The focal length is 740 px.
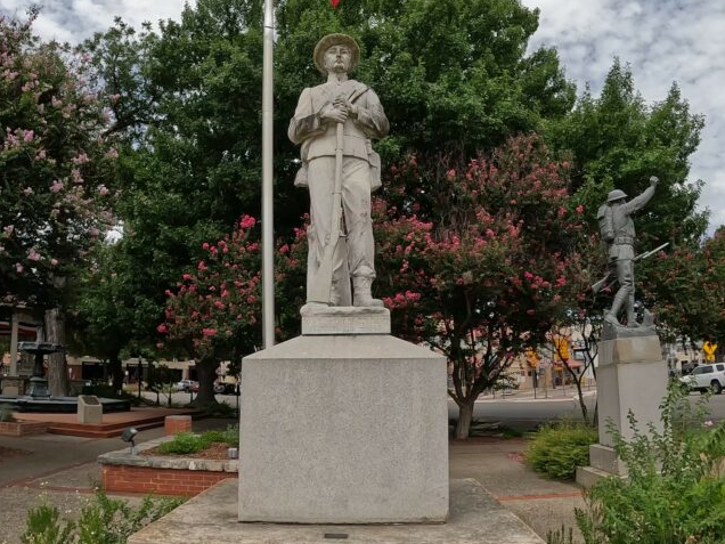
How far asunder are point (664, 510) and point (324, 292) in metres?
2.50

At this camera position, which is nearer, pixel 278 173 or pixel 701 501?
pixel 701 501

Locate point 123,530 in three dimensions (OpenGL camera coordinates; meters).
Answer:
(-1.47, -1.59, -4.49)

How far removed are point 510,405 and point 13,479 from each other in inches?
1206

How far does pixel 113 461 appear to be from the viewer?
9.84 meters

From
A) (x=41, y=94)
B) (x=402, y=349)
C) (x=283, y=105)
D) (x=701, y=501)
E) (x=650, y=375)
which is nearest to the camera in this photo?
(x=701, y=501)

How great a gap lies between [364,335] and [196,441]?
263 inches

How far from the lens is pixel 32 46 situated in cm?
1304

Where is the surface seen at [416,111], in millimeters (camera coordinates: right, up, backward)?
(1119, 3353, -15542)

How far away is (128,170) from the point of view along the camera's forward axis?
56.8 feet

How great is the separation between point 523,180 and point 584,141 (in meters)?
3.25

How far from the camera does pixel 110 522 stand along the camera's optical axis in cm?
444

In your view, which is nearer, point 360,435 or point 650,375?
point 360,435

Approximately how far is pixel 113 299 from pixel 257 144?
498 centimetres

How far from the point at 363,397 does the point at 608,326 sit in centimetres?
724

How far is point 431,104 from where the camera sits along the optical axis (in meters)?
15.0

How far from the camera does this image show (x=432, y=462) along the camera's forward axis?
447 centimetres

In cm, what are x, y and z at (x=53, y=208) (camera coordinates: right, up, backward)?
(-516, 106, -1206)

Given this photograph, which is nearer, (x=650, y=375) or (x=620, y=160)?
(x=650, y=375)

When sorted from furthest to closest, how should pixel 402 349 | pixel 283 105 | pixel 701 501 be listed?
pixel 283 105, pixel 402 349, pixel 701 501

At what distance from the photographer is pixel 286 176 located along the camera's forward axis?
15.6 metres

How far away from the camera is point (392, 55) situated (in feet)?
53.2

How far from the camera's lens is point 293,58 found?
15.0 meters
